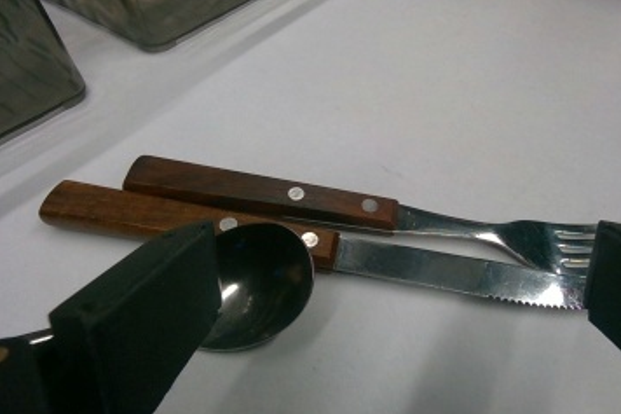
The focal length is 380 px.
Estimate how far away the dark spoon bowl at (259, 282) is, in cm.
11.0
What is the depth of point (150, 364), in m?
0.064
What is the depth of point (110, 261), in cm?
12.3
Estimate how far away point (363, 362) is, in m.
0.114
